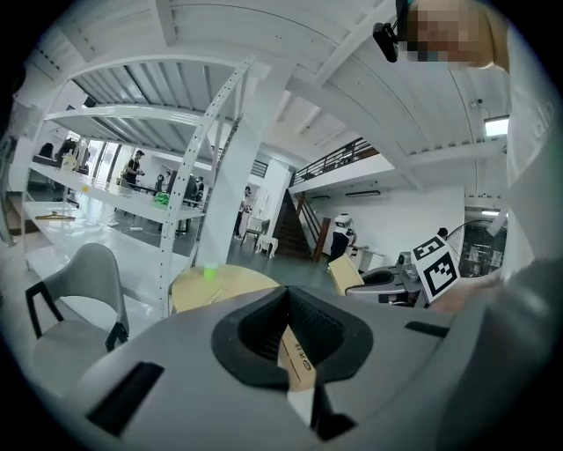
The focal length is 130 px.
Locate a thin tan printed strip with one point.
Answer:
(297, 352)

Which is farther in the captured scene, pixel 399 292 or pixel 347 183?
pixel 347 183

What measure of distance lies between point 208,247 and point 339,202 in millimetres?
4824

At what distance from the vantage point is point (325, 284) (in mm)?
2345

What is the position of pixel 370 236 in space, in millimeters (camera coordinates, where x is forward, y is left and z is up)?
(3434, -2528, -395)

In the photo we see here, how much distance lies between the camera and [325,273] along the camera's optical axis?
292.8 centimetres

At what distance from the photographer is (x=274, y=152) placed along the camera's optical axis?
6398mm

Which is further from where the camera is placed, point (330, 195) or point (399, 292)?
point (330, 195)

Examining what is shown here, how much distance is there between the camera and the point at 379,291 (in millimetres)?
181

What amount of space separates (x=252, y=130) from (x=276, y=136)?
614.9 centimetres

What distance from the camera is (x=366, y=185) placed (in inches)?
140.78

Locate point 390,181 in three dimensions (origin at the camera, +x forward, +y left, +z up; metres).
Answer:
(2.825, -2.771, 1.088)

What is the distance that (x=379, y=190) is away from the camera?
3.396 meters

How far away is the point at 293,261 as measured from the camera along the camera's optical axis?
10.703 feet

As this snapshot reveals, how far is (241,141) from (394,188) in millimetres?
4022

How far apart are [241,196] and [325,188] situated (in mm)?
4465

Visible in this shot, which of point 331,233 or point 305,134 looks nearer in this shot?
point 331,233

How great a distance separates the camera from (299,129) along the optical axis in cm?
578.9
